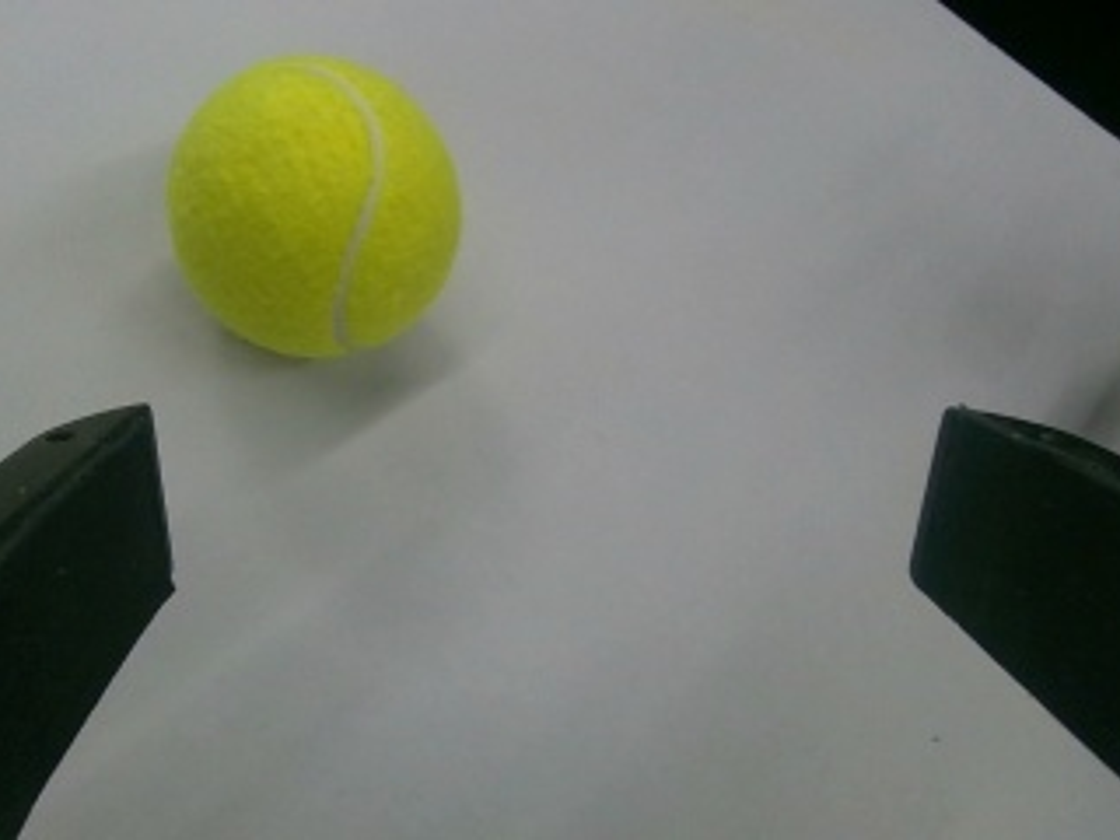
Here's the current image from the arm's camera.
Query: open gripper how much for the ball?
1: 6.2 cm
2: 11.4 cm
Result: 1
